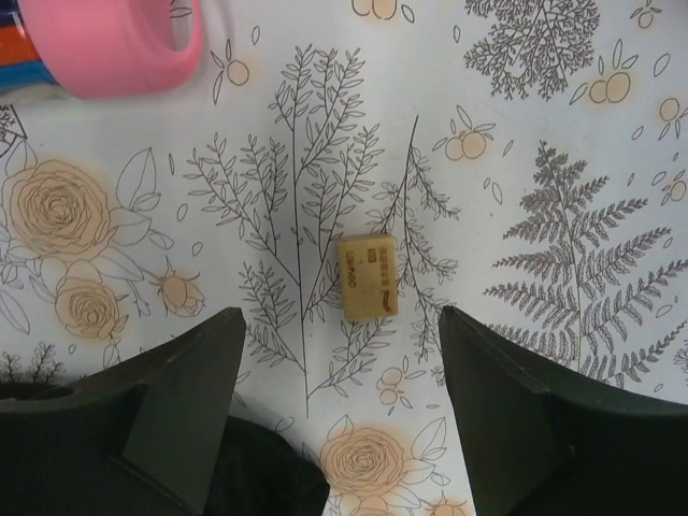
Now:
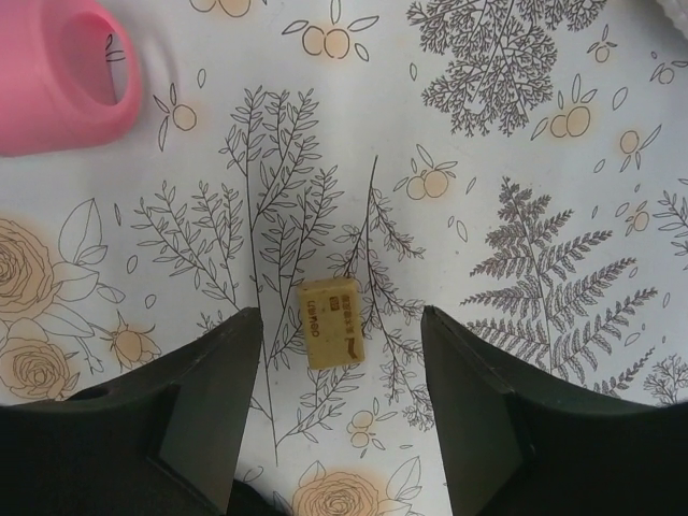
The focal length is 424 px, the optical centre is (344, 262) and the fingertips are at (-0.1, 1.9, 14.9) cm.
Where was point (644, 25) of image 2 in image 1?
out of view
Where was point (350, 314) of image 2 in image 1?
[387, 267]
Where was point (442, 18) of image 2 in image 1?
out of view
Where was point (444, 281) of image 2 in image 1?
[477, 242]
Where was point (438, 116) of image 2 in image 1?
[478, 78]
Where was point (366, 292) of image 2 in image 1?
[401, 250]
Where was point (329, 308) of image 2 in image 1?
[367, 260]
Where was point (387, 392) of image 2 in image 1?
[417, 351]
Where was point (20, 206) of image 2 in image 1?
[84, 153]
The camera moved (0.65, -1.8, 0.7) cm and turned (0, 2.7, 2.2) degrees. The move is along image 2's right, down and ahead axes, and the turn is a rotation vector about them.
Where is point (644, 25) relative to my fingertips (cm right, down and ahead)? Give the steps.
In image 1: out of view, so can't triangulate
Depth by eye ≈ 15.4 cm
Right of the camera ≈ 11.1 cm
Down from the camera ≈ -8.7 cm
Offset = (right, down, depth) − fingertips = (11.1, -8.7, 15.4) − (-0.1, 1.9, 14.9) = (11.2, -10.6, 0.5) cm
Between the fingers? no
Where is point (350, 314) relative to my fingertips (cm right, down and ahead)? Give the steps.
In image 1: (387, 267)
Lens distortion: small
Without the rotation = (387, 267) rotated by (0, -2.7, -2.2) degrees = (367, 266)
Disparity in y = 266 − 314 = -48 px
Pixels from centre = 266 − 262 = 4 px
Depth = (focal length × move down − pixels from centre × move ahead) ÷ disparity = (424 × (-1.8) − 4 × 0.7) ÷ (-48) = (-763.2 − 2.8) ÷ (-48) = -766 ÷ (-48) = 16.0 cm
Right of the camera = (x − centre x) × depth ÷ focal length = (350 − 344) × 16.0 ÷ 424 = 0.2 cm
Down from the camera = (y − centre y) × depth ÷ focal length = (314 − 262) × 16.0 ÷ 424 = 2.0 cm
Offset = (right, down, depth) − fingertips = (0.2, 2.0, 16.0) − (-0.1, 1.9, 14.9) = (0.3, 0.1, 1.1) cm
Between the fingers? maybe
